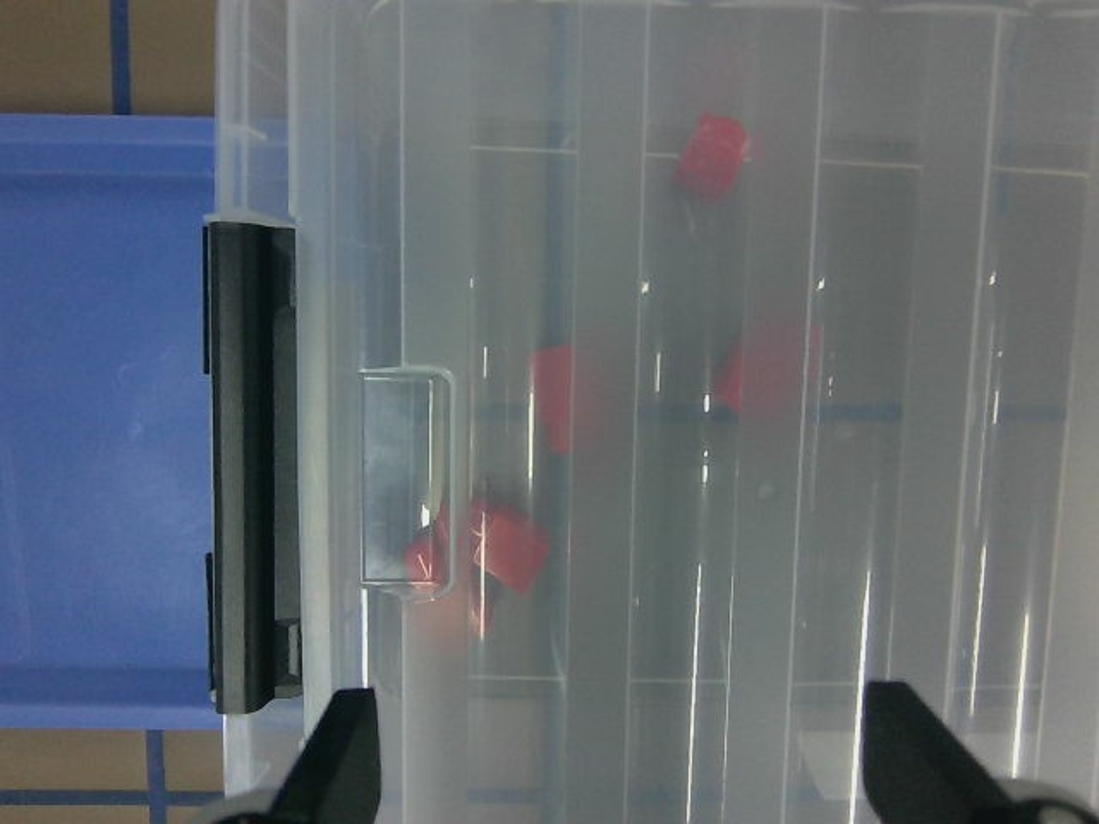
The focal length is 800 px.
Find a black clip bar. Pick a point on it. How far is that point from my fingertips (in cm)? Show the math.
Where the fingertips would meet: pixel (615, 700), depth ≈ 16.0 cm
Black clip bar: pixel (249, 466), depth ≈ 28.0 cm
Forward = object depth - fingertip depth = 28.0 - 16.0 = 12.0 cm
Right of the fingertips ≈ -11.9 cm
Down from the fingertips ≈ -4.0 cm
Total distance = √(forward² + right² + down²) = √(12.0² + (-11.9)² + (-4.0)²) = 17.4 cm
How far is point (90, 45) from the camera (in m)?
0.43
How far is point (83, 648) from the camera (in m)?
0.47
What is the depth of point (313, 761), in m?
0.12
